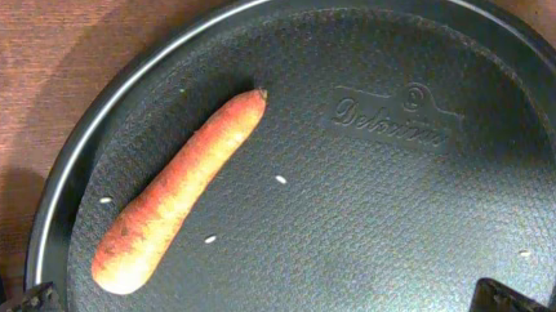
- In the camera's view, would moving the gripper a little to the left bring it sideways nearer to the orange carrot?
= yes
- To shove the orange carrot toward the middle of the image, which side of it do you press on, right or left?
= left
